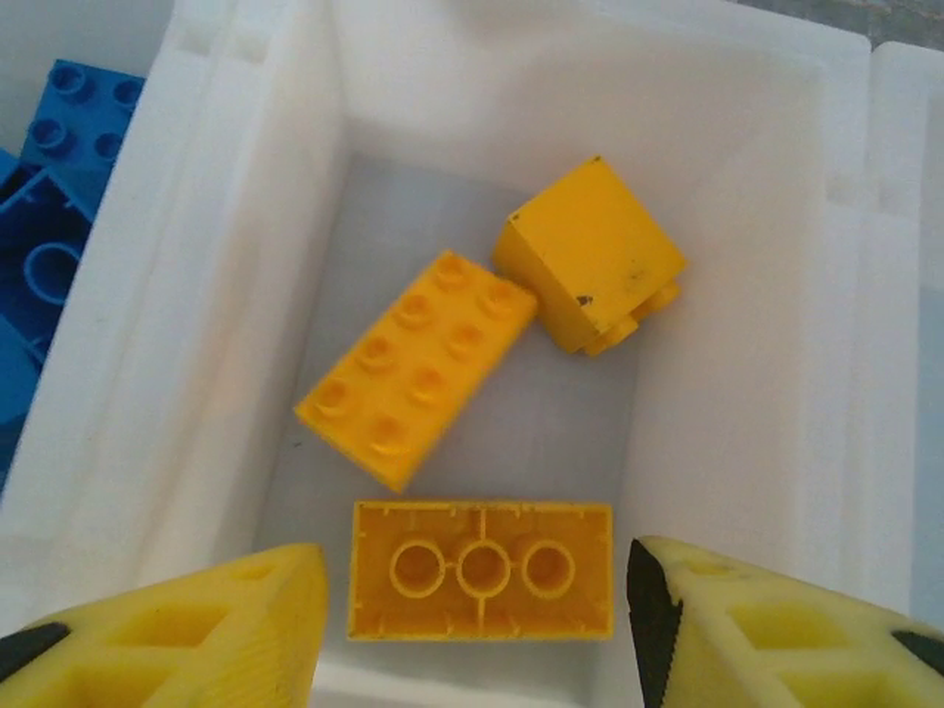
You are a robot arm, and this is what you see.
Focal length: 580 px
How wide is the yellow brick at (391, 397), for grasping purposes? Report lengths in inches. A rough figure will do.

about 1 in

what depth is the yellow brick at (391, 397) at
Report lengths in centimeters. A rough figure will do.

about 14 cm

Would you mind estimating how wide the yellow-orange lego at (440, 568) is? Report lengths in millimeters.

about 31 mm

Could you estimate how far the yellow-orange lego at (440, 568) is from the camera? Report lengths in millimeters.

about 137 mm

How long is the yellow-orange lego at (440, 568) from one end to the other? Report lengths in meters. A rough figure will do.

about 0.06 m

